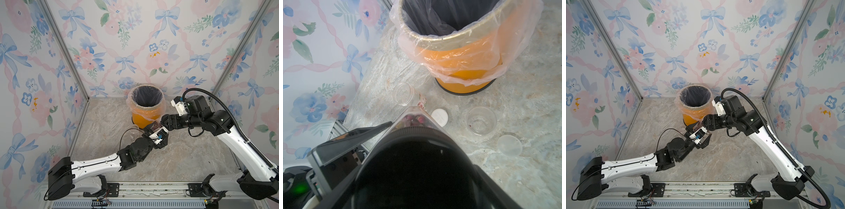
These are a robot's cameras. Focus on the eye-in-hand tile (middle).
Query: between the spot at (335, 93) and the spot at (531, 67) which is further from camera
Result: spot at (335, 93)
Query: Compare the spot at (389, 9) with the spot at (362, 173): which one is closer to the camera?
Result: spot at (362, 173)
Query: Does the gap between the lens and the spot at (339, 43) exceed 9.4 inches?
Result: Yes
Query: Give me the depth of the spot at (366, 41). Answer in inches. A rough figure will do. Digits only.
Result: 26
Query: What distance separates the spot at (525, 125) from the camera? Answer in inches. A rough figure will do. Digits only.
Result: 13
